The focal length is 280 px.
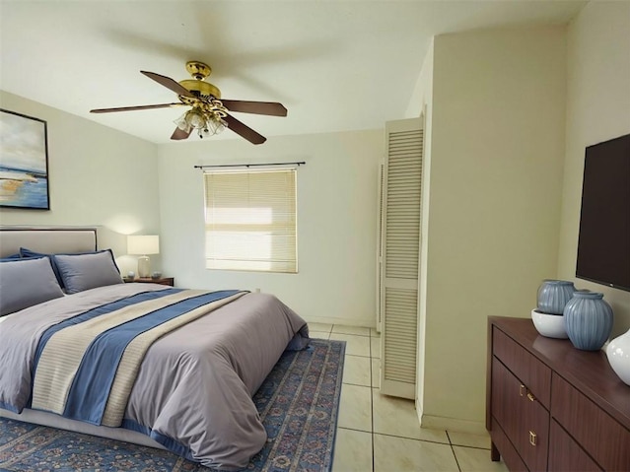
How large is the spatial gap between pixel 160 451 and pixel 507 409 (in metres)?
1.88

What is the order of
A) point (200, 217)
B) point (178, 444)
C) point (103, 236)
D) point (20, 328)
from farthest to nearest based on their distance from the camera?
point (200, 217) > point (103, 236) > point (20, 328) > point (178, 444)

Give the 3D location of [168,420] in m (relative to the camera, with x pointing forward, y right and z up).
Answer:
(1.45, -0.76, -0.96)

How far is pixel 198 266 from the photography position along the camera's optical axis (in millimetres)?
4198

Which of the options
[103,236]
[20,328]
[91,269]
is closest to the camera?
[20,328]

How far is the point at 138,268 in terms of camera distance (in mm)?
3771

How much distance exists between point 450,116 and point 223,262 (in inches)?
135

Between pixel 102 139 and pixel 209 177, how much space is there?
1.29 metres

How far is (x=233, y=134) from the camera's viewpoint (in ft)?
12.5

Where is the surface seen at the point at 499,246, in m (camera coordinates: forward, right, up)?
(1.74, 1.15, -0.07)

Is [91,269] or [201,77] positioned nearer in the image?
[201,77]

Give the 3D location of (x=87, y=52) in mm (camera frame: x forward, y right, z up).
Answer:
(1983, -1612, 1298)

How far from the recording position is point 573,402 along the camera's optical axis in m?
0.92

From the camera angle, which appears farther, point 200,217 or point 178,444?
point 200,217

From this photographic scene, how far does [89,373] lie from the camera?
63.3 inches

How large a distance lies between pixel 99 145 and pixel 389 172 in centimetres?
348

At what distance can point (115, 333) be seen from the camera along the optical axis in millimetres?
1710

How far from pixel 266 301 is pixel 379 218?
1.63 metres

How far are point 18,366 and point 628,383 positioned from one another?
288 centimetres

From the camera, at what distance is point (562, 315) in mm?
1220

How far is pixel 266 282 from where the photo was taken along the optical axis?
3968mm

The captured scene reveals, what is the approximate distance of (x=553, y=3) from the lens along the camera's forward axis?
149 cm

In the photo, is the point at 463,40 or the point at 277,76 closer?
the point at 463,40
